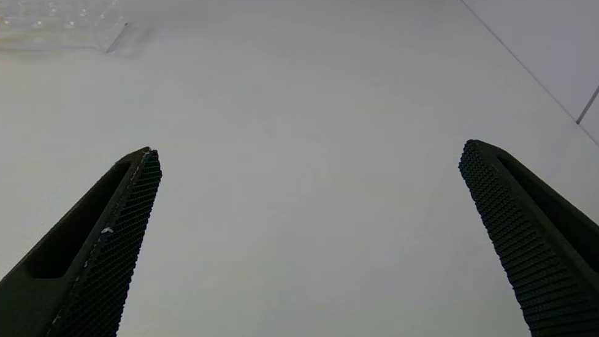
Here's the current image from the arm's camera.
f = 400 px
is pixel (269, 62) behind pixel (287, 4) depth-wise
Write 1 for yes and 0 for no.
0
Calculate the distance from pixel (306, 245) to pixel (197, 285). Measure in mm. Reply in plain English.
Just about 78 millimeters.
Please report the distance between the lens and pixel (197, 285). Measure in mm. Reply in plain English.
Looks like 252 millimeters.
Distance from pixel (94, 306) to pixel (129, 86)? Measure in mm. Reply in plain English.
Roughly 389 millimeters.
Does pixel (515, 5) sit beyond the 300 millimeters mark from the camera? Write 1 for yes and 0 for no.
1
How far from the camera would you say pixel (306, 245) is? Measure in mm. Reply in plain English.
Around 279 millimeters.
